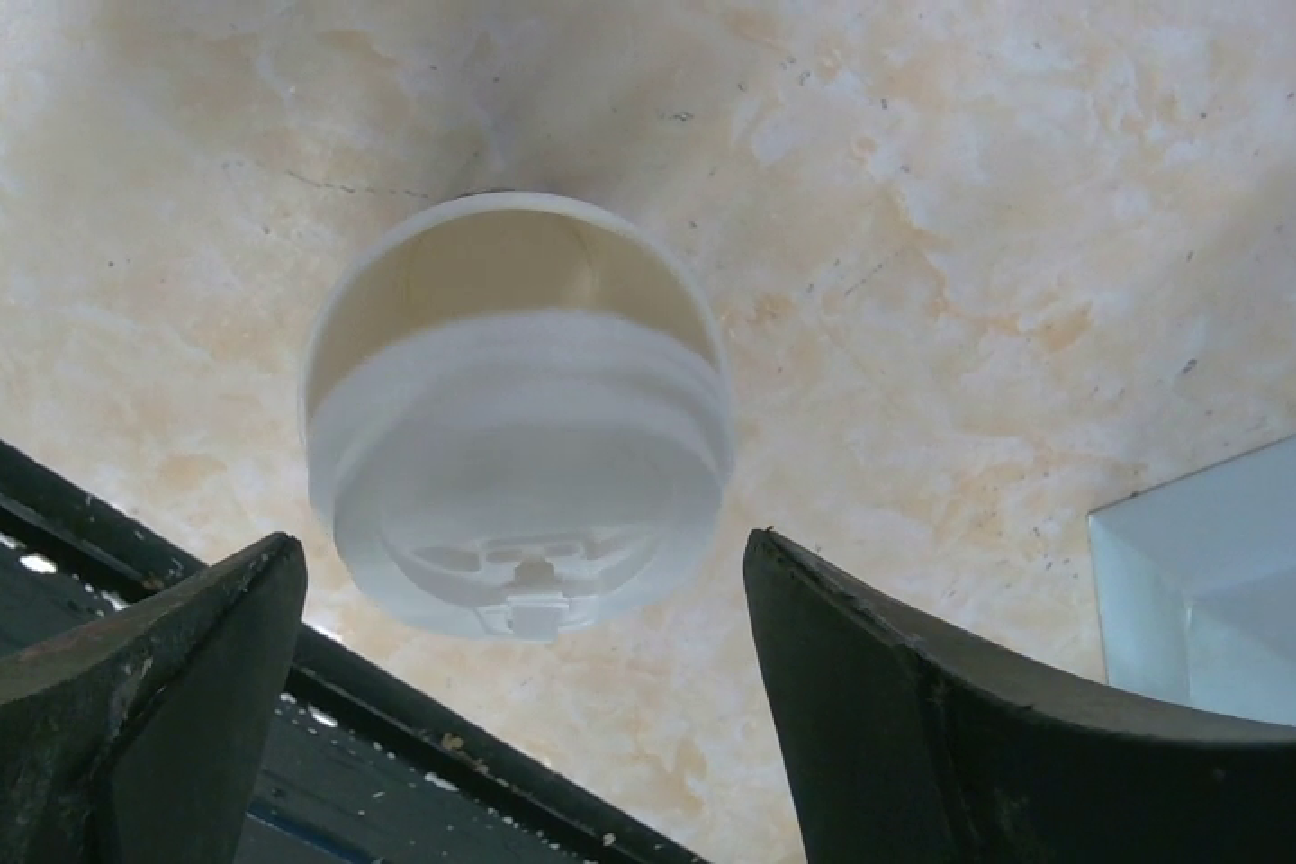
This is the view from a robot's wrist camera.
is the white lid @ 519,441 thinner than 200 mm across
Yes
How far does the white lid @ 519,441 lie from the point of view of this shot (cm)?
14.0 cm
